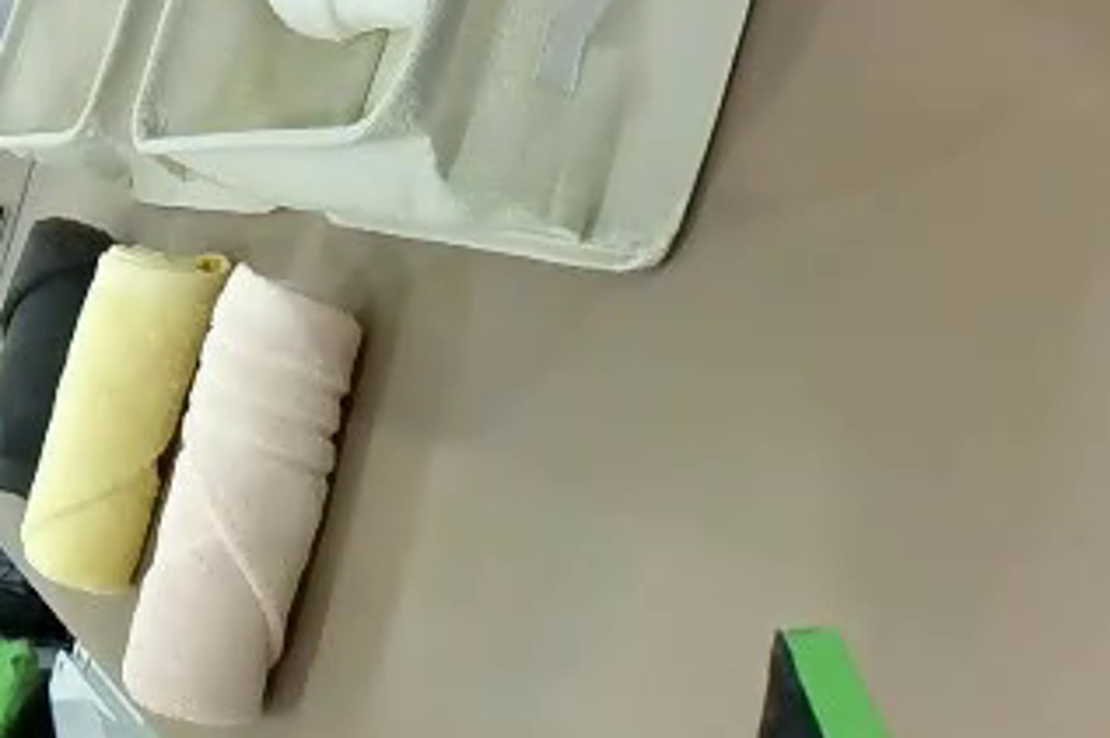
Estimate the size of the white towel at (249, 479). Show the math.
True size ≈ 20.8 cm
Edge pixels: (187, 718), (298, 295)
Size in the image = √((298 - 187)² + (718 - 295)²) = 437 px
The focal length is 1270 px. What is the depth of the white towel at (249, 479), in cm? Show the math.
Distance from the camera = focal length · true size / size in the image = 1270 · 20.8 / 437 = 60.4 cm
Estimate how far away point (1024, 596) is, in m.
0.31
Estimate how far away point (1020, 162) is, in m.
0.34
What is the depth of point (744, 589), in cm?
39.5
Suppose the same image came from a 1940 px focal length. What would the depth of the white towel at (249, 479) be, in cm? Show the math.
Distance from the camera = focal length · true size / size in the image = 1940 · 20.8 / 437 = 92.3 cm
